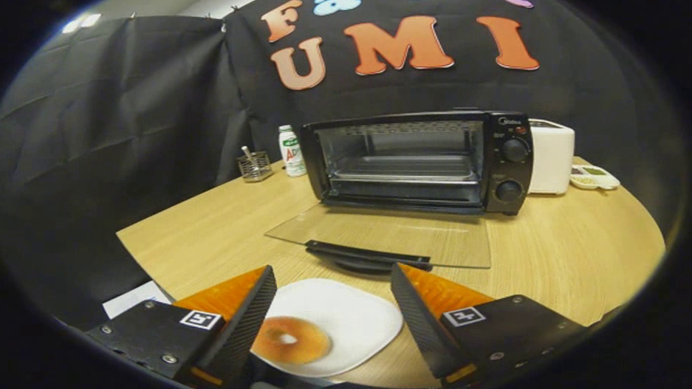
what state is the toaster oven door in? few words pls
Open, folded down
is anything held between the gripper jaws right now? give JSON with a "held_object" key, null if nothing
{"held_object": null}
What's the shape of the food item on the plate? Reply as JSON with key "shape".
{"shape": "ring"}
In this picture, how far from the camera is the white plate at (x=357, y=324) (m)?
0.200
